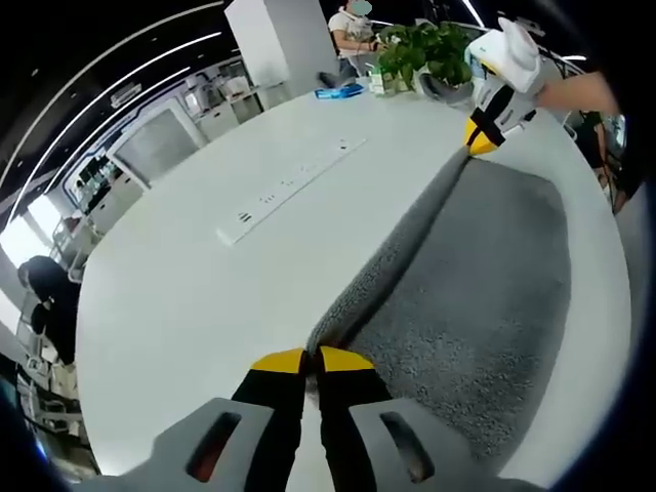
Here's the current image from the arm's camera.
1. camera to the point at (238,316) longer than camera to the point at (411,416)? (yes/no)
Yes
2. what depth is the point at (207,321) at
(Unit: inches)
It's roughly 7.3 in from the lens.
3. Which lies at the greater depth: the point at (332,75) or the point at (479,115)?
My answer is the point at (332,75).
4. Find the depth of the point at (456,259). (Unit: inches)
5.7 in from the camera.
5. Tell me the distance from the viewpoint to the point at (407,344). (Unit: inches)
Looks like 4.6 in.
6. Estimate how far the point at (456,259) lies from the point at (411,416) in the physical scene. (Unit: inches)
Straight line: 5.1 in.
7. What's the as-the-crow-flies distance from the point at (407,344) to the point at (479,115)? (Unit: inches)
Roughly 11.3 in in a straight line.
